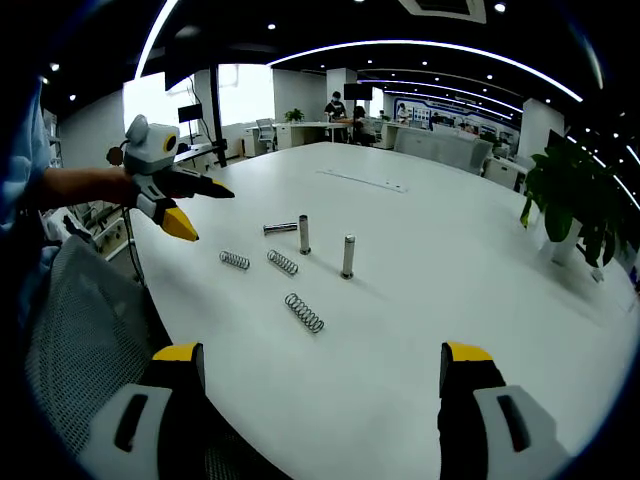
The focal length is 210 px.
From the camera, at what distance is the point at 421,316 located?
213 mm

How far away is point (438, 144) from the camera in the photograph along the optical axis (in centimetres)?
88.7

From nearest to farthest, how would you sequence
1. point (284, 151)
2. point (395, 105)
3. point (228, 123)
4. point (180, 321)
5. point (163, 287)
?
point (180, 321) → point (163, 287) → point (284, 151) → point (228, 123) → point (395, 105)

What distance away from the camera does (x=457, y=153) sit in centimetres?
84.3

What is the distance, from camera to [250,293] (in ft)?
0.81

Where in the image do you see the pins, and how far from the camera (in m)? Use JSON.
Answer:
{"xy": [305, 235], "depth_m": 0.294}

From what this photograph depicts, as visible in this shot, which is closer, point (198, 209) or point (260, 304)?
point (260, 304)

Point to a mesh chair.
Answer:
(81, 331)

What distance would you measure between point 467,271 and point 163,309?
43.9cm

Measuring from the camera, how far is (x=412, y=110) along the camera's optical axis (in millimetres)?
5177

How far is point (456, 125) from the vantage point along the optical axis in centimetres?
472.6

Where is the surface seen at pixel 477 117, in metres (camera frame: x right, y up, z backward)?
(4.881, 4.141, -4.381)

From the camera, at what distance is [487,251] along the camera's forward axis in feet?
1.01

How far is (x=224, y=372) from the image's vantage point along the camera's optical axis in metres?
0.16

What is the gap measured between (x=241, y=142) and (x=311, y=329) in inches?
200.42

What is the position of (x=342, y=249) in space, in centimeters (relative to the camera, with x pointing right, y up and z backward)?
(2.8, -0.2, -31.8)

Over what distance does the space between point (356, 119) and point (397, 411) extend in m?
4.18

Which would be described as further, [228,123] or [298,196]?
[228,123]

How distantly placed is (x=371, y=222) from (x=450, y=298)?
20.4 cm
